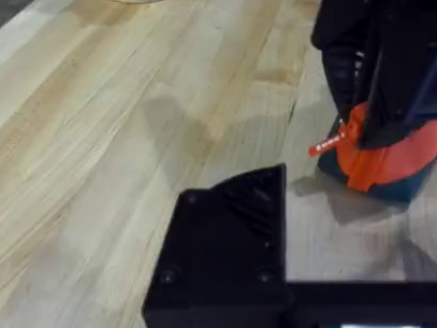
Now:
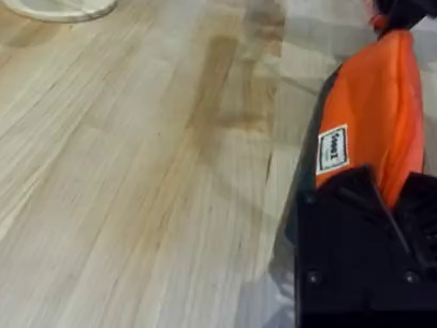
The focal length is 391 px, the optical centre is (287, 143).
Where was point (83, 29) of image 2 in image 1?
[156, 7]
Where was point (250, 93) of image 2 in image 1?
[284, 52]
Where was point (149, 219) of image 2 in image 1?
[198, 146]
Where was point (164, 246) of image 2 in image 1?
[208, 164]
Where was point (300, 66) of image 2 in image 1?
hidden
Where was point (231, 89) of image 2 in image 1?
[268, 50]
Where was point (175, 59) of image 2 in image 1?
[225, 28]
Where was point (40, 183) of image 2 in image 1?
[125, 120]
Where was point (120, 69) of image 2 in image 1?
[182, 38]
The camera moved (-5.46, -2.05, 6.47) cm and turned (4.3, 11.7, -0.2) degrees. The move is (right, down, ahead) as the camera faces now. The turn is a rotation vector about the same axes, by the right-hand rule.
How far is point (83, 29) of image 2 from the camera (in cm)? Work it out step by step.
Same point in image 1: (156, 7)
Lens distortion: small
Without the rotation = (156, 7) rotated by (-4.3, -11.7, 0.2) degrees = (64, 27)
Disparity in x = 64 − 83 = -19 px
Pixels from centre = 64 − 287 = -223 px
Depth = (focal length × move right − pixels from centre × move ahead) / disparity = (391 × (-5.46) − (-223) × 6.47) / (-19) = (-2134.86 − (-1442.81)) / (-19) = -692.05 / (-19) = 36.4 cm
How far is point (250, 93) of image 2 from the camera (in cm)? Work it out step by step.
Same point in image 1: (284, 52)
Lens distortion: small
Without the rotation = (284, 52) rotated by (-4.3, -11.7, 0.2) degrees = (204, 81)
Disparity in x = 204 − 250 = -46 px
Pixels from centre = 204 − 287 = -83 px
Depth = (focal length × move right − pixels from centre × move ahead) / disparity = (391 × (-5.46) − (-83) × 6.47) / (-46) = (-2134.86 − (-537.01)) / (-46) = -1597.85 / (-46) = 34.7 cm
